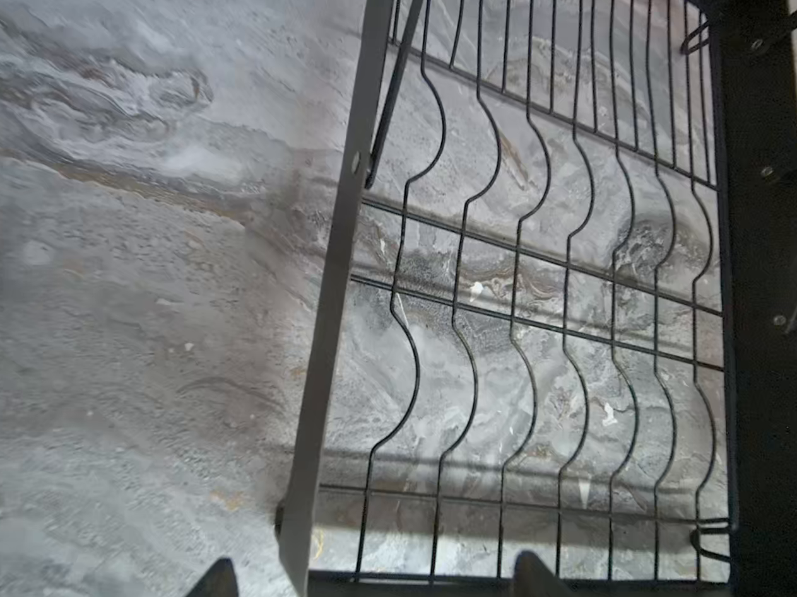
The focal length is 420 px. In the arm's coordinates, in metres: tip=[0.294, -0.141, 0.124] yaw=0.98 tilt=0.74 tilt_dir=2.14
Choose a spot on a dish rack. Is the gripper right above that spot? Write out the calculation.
Dish rack: pixel (776, 339)
Spot straight below the gripper: (286, 502)
Error right in the picture ~ 0.289 m
Error up in the picture ~ 0.079 m
Picture right, in the arm's axes = (cos(yaw), sin(yaw)) = (cos(0.98), sin(0.98)) = (0.557, 0.830)
Picture up, in the arm's axes = (-sin(yaw), cos(yaw)) = (-0.830, 0.557)
Move = error right * picture right + error up * picture up = 0.289 * (0.557, 0.830) + 0.079 * (-0.830, 0.557) = (0.095, 0.284) m
New position = tip + move = (0.294, -0.141) + (0.095, 0.284) = (0.389, 0.143) m
Length of the move = sqrt(0.095**2 + 0.284**2) = 0.299 m
Lined up (within 0.02 m)? 0.299 >= 0.02, so no
